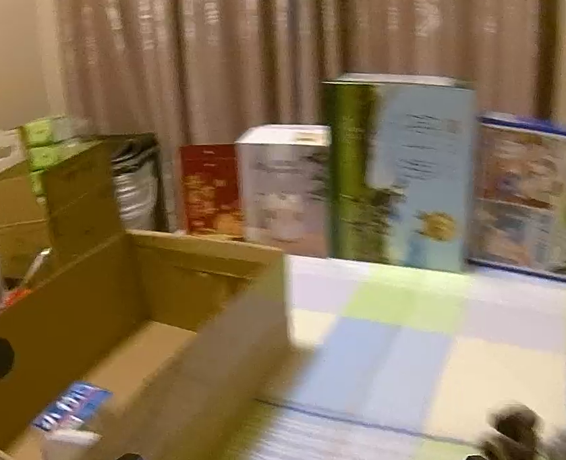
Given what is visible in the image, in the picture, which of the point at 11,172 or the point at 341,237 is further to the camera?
the point at 11,172

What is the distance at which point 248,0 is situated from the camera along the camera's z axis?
1.586m

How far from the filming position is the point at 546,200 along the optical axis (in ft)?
2.133

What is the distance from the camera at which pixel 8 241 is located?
4.204 ft

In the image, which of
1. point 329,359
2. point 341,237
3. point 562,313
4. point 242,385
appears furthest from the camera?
point 341,237

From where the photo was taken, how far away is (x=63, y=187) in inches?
52.05

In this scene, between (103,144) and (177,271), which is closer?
(177,271)

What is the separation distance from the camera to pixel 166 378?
0.336 metres

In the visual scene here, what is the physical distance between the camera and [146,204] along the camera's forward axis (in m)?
1.773

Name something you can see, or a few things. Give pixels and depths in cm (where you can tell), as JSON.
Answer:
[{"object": "white charger", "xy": [69, 447]}, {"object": "open cardboard box", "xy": [197, 373], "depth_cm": 37.6}, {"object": "small blue box", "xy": [72, 407], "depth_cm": 44.1}]

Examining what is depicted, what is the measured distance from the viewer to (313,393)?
0.497m

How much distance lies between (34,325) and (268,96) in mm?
1369

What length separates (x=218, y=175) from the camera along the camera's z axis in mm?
799

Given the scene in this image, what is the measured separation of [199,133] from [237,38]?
1.238ft

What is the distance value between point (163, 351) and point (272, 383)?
148mm

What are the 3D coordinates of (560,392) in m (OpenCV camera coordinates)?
(0.300, 0.163, 0.462)

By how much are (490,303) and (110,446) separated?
530mm

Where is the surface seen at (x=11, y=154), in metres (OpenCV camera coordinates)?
(-0.932, -0.303, 1.561)
